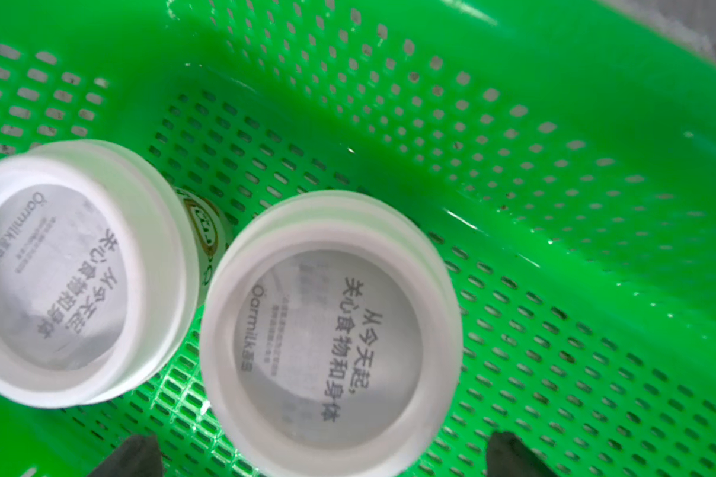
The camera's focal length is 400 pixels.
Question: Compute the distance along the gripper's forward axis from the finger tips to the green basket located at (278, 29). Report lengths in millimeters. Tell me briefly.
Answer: Approx. 72mm.

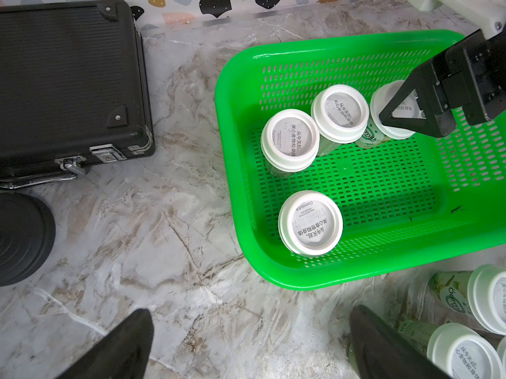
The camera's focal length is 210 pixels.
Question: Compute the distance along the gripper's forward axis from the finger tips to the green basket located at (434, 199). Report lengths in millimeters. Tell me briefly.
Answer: Approx. 233mm.

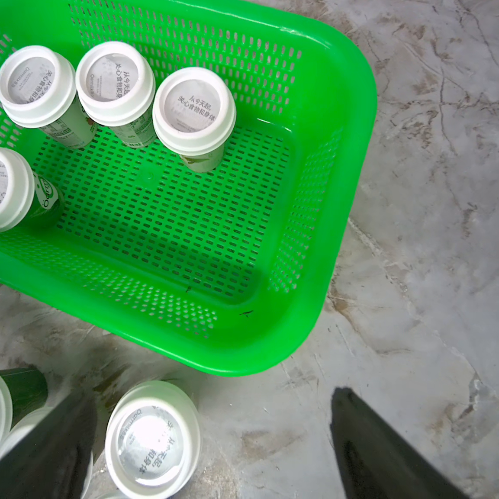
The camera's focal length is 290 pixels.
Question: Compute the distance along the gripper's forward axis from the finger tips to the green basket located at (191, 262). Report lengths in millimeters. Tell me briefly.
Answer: Approx. 197mm.

